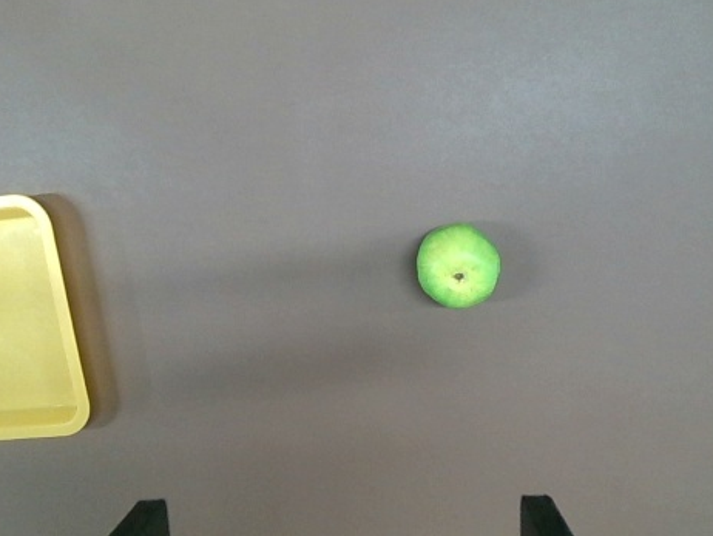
to get to the apple, which way does the gripper go and how far on each axis
I need it in millimetres.

80 mm to the right, 40 mm up, 374 mm forward

